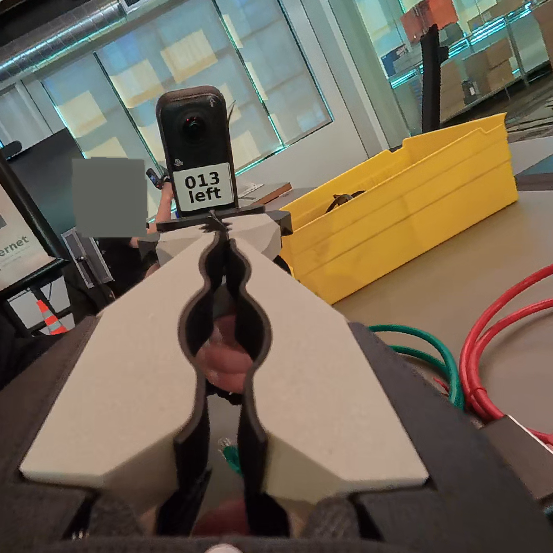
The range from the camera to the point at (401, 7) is 5.251 m.
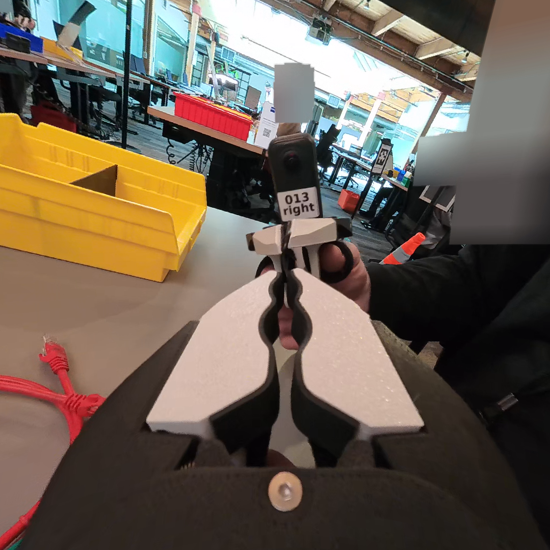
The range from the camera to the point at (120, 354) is 0.266 m.
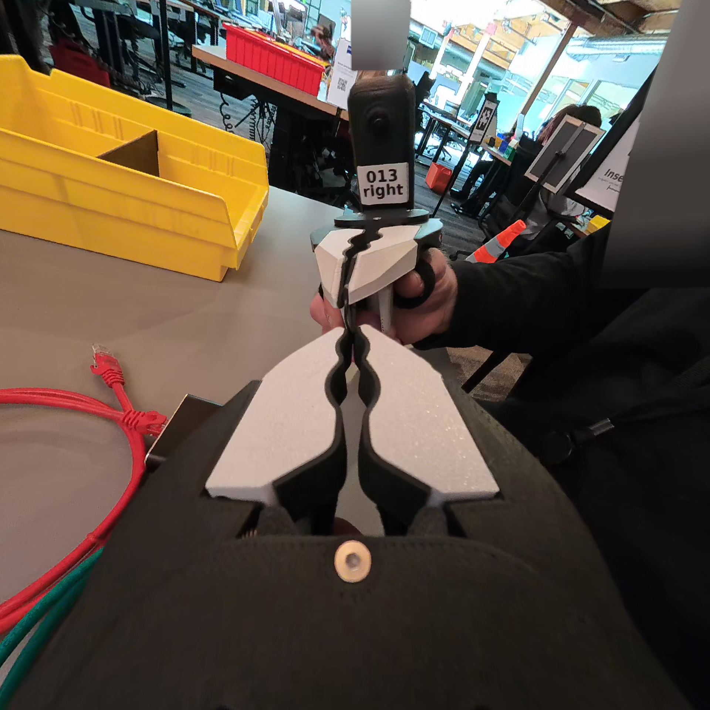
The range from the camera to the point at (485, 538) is 0.056 m.
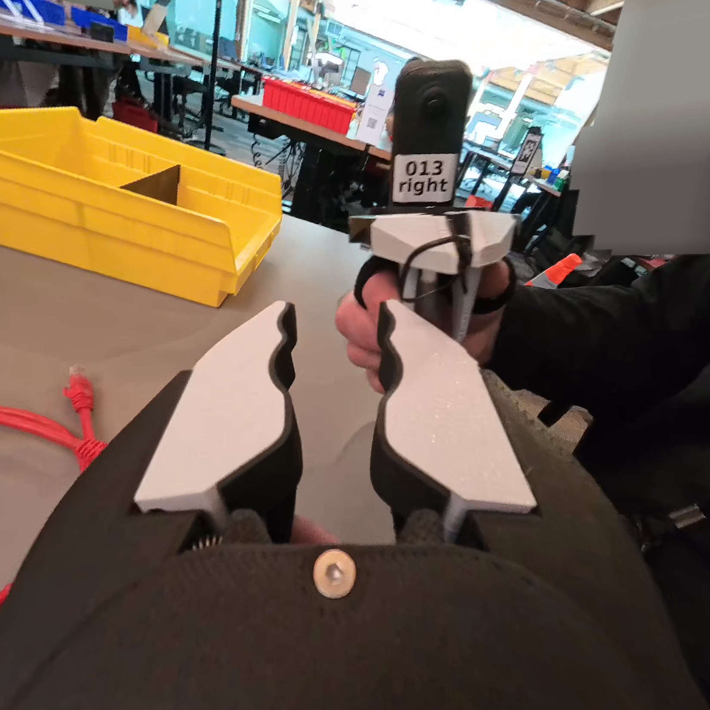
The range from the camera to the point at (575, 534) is 0.061 m.
